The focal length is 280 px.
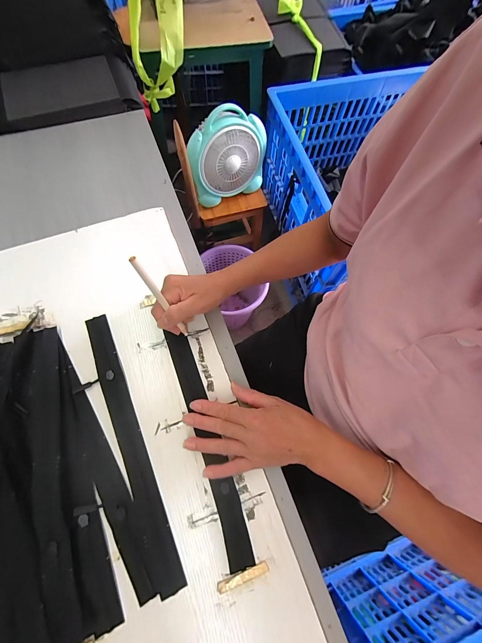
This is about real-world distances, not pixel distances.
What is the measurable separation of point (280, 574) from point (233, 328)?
2.942ft

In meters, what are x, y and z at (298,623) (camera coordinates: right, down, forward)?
(0.062, 0.329, 0.304)

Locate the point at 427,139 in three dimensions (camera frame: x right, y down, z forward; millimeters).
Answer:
(139, -135, 207)

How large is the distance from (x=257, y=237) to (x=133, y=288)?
28.52 inches

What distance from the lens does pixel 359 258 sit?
10.67 inches

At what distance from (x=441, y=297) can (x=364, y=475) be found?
222mm

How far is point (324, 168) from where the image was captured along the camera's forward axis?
1165 millimetres

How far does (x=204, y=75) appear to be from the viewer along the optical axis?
1314mm

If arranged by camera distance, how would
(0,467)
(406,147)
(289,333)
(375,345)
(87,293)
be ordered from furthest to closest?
(289,333) > (87,293) > (0,467) > (375,345) > (406,147)

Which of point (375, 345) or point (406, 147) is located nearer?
point (406, 147)

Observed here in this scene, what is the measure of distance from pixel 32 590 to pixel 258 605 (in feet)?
0.789

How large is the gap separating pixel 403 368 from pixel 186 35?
2.884 ft

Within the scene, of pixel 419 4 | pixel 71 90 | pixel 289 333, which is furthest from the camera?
pixel 419 4

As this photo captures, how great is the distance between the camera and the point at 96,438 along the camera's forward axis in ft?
1.170

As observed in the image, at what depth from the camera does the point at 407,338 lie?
0.235m

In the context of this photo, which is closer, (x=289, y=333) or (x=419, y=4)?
(x=289, y=333)

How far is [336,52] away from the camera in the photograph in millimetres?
888

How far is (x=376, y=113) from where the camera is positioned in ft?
3.317

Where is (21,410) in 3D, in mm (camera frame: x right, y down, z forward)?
(-272, 110, 346)

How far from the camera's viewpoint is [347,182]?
1.052ft

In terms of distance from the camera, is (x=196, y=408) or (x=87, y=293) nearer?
(x=196, y=408)

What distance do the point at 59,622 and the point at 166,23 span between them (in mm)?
1048

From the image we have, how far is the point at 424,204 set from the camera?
211 millimetres
